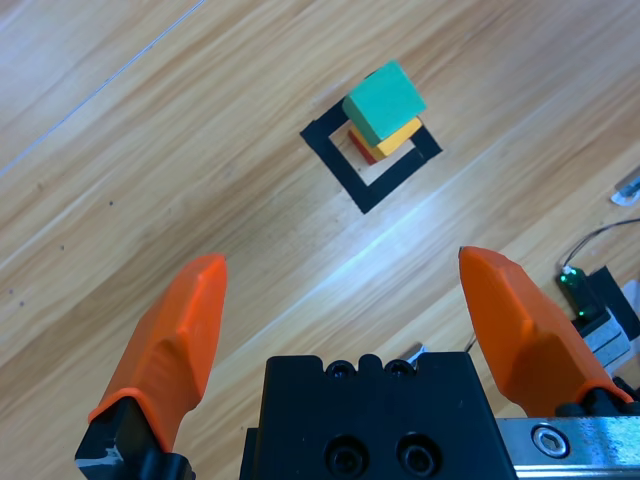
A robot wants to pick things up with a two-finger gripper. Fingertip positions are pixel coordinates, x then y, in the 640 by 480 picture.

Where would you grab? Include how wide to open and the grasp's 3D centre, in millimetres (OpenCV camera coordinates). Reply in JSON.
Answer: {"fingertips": [[355, 80], [412, 131]], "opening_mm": 58, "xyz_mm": [49, -104, 298]}

